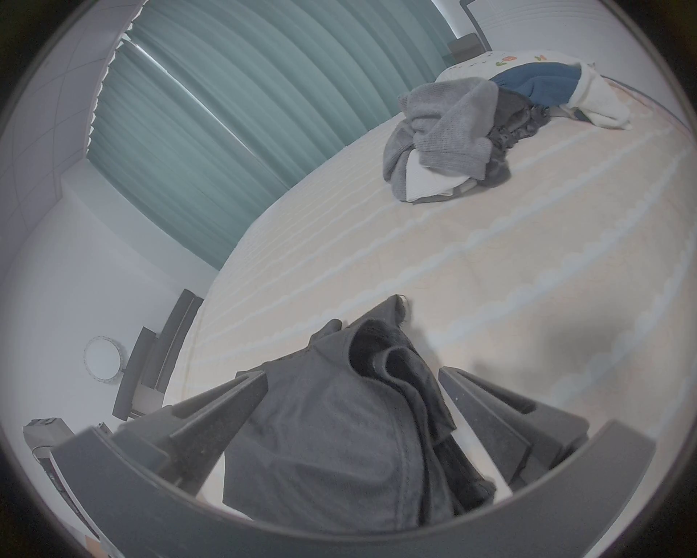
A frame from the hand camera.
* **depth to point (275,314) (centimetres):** 33
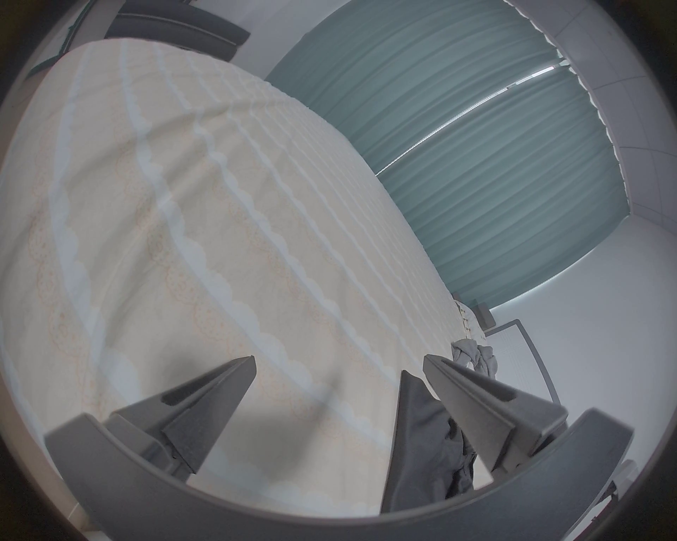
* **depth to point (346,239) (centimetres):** 29
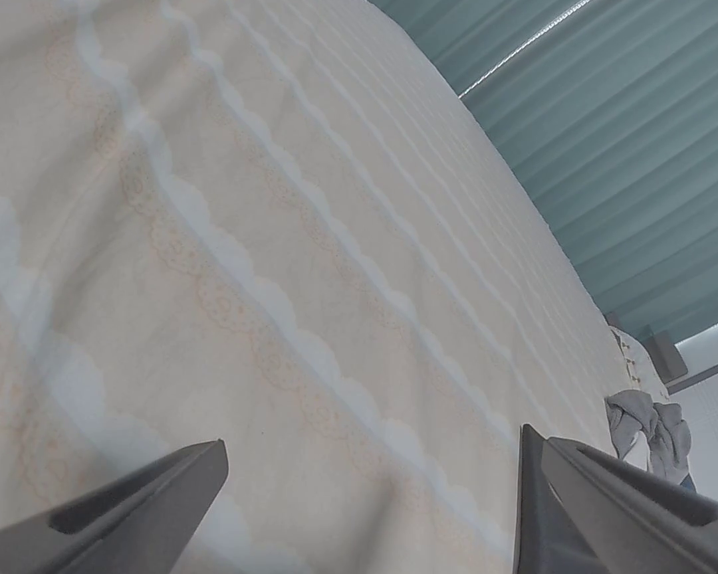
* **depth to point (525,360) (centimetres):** 32
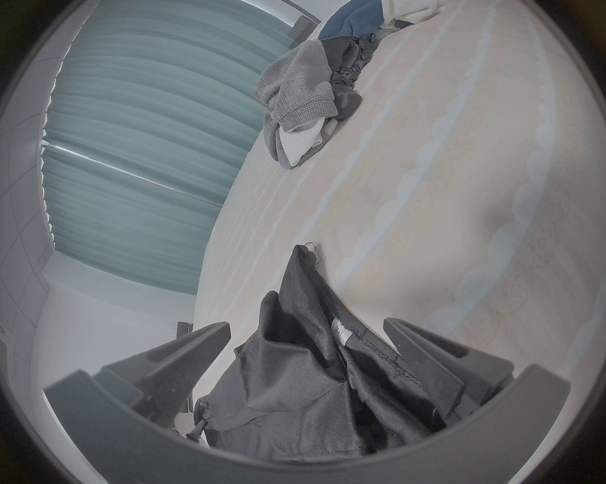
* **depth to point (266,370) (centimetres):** 13
